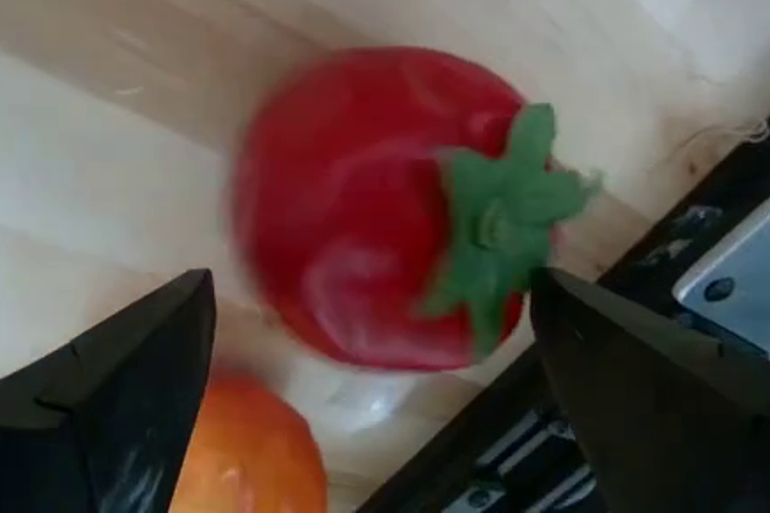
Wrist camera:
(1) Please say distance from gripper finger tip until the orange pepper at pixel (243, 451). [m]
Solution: 0.074 m.
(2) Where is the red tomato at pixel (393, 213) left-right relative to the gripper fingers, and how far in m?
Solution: Right 0.002 m.
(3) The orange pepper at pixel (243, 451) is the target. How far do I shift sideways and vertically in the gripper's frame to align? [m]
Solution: Left 0.031 m; down 0.062 m.
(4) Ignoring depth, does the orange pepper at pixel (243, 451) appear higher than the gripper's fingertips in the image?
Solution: No.
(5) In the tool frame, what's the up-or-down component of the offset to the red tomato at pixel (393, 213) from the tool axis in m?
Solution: Up 0.019 m.
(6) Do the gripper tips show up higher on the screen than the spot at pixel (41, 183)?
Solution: No.
